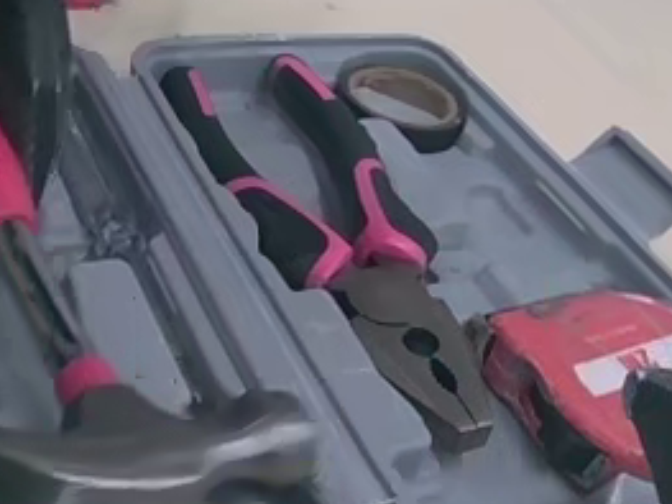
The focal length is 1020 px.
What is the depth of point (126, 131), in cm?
27.4
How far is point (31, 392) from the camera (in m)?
0.211
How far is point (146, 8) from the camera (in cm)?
36.8
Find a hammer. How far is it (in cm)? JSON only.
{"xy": [129, 469], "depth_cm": 17.4}
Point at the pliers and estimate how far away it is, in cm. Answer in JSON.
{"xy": [374, 269], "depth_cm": 25.5}
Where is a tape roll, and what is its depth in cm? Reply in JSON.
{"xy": [407, 98], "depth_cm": 33.3}
